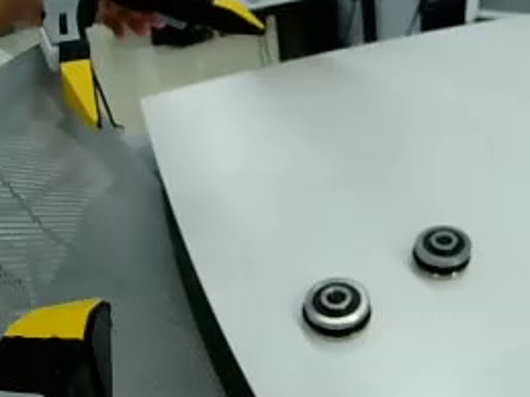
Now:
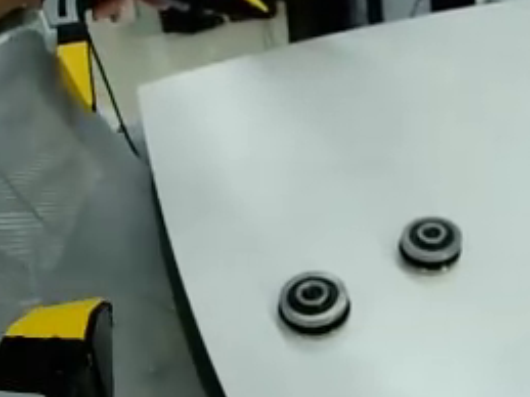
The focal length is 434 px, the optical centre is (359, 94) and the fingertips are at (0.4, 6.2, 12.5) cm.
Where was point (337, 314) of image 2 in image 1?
[359, 317]
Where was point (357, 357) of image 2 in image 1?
[378, 358]
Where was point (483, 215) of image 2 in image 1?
[488, 225]
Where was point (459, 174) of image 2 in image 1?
[462, 187]
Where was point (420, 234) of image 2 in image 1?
[433, 241]
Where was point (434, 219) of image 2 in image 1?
[446, 228]
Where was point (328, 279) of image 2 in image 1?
[350, 284]
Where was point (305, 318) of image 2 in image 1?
[330, 321]
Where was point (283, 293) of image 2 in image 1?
[308, 297]
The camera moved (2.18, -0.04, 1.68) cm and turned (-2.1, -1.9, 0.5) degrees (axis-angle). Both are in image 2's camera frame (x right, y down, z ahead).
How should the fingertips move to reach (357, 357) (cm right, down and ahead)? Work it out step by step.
Match in image 1: (378, 358)
Lens distortion: too large to triangulate
Depth ≈ 21.6 cm
Right of the camera ≈ -0.2 cm
Down from the camera ≈ 15.1 cm
From the fingertips = (right, down, depth) − fingertips = (-0.2, 15.1, 21.6) − (0.4, 6.2, 12.5) = (-0.6, 8.9, 9.1) cm
Between the fingers? no
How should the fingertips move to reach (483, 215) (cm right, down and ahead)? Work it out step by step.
Match in image 1: (488, 225)
Lens distortion: too large to triangulate
Depth ≈ 32.2 cm
Right of the camera ≈ 9.8 cm
Down from the camera ≈ 9.6 cm
From the fingertips = (right, down, depth) − fingertips = (9.8, 9.6, 32.2) − (0.4, 6.2, 12.5) = (9.4, 3.4, 19.7) cm
Between the fingers? no
